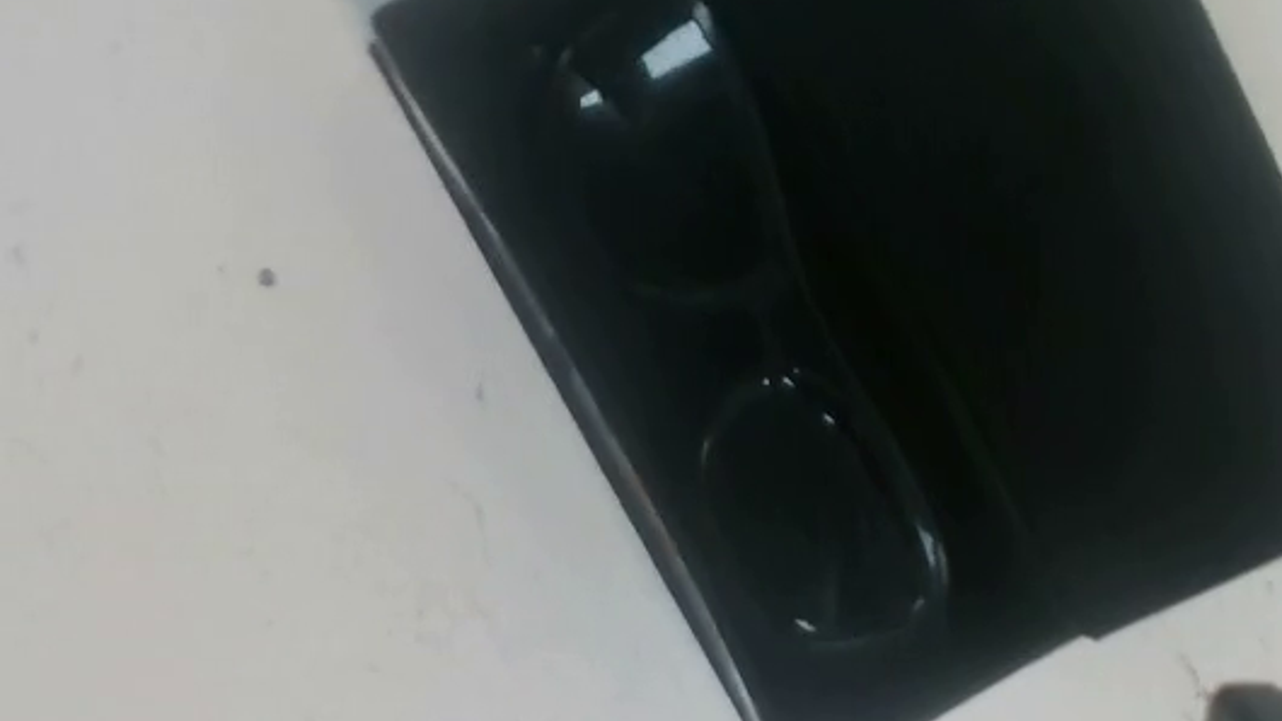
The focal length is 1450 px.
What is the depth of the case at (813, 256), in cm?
27.1
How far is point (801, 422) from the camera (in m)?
0.278
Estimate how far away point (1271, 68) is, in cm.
32.4
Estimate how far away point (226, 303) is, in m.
0.292
